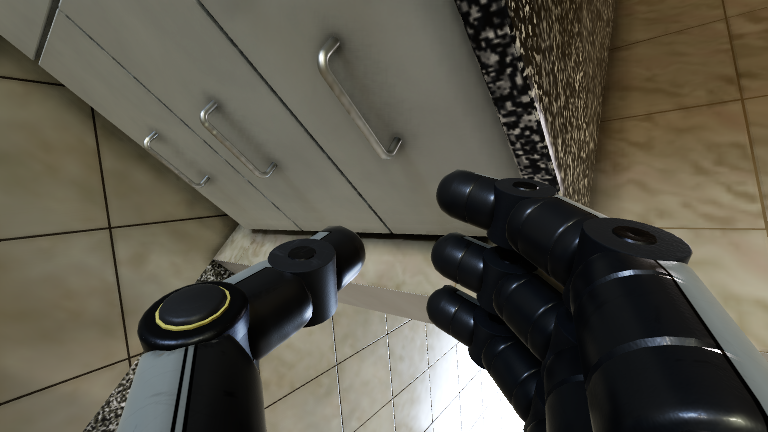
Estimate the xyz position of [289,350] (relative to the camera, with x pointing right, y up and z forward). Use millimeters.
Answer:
(-315, -448, 1114)

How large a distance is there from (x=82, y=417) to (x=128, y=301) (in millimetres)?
246

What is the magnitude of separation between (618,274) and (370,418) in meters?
1.593

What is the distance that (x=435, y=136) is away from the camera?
13.87 inches

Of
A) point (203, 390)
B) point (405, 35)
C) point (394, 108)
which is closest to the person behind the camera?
point (203, 390)

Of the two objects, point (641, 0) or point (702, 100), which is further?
point (641, 0)

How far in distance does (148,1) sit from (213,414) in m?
0.458

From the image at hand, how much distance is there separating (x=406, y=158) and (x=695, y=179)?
0.335 m

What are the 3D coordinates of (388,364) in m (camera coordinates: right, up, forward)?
(0.020, -0.671, 1.512)

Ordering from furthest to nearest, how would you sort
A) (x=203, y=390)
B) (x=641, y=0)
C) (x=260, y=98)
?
(x=641, y=0)
(x=260, y=98)
(x=203, y=390)

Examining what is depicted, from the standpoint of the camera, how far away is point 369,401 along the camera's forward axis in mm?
1412

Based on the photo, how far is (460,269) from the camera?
14.1 centimetres

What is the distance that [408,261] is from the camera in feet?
1.769

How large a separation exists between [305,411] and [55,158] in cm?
101.1

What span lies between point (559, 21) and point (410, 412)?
175.1cm

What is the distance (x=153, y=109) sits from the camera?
0.558 meters

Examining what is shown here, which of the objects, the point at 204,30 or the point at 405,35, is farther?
the point at 204,30

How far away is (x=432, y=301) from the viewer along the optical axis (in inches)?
6.41

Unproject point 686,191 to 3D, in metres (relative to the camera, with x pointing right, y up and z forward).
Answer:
(0.347, 0.028, 0.384)

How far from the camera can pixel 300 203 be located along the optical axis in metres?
0.623

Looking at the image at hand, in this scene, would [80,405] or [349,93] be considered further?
[80,405]

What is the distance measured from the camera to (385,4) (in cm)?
26.2

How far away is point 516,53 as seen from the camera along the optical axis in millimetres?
226
